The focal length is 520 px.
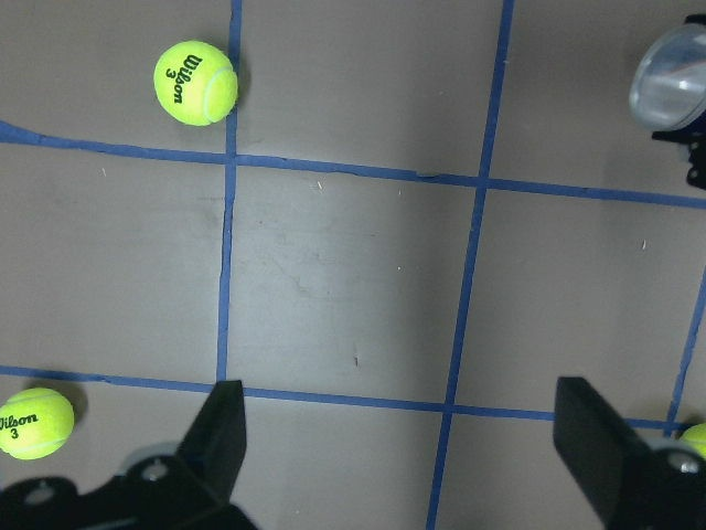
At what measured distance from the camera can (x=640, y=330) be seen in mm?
533

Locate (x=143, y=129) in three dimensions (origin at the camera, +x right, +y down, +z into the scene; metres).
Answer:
(-0.204, -0.125, 0.482)

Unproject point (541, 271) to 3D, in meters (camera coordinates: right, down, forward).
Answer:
(0.179, 0.008, 0.517)

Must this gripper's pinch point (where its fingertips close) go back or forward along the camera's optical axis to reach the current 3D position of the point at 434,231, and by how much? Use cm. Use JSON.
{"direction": "forward", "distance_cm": 34.8}

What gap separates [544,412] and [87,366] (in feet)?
1.592

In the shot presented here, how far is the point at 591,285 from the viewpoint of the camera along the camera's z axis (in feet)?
1.708

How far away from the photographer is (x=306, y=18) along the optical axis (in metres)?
0.461

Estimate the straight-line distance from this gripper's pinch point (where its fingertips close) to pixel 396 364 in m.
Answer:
0.387

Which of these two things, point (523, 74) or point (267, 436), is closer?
point (523, 74)

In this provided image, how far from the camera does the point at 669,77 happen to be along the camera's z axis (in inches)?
13.93

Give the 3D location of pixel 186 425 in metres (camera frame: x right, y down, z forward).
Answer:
(-0.188, 0.175, 0.555)

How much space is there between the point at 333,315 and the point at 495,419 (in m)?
0.209

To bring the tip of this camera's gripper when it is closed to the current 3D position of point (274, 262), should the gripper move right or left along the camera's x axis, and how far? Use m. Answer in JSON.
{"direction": "left", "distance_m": 0.099}

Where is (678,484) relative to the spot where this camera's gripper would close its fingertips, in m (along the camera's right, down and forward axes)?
(0.045, 0.001, -0.067)

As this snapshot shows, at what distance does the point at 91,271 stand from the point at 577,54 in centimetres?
50.8

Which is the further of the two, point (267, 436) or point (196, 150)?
point (267, 436)

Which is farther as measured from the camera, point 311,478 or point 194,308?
point 311,478

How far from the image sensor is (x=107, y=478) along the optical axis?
56.9 centimetres

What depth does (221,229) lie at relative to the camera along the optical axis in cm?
50.5

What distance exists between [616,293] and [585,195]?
10.7 centimetres

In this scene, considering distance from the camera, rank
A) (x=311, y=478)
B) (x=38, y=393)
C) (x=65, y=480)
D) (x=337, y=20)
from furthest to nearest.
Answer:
(x=311, y=478) → (x=38, y=393) → (x=337, y=20) → (x=65, y=480)

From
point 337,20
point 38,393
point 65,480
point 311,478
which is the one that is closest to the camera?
point 65,480

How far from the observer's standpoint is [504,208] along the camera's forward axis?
1.646ft

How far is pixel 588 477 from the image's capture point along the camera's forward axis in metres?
0.122

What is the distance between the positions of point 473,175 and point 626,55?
17.2cm

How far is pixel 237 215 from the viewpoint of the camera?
0.502 m

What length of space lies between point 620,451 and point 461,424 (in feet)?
1.549
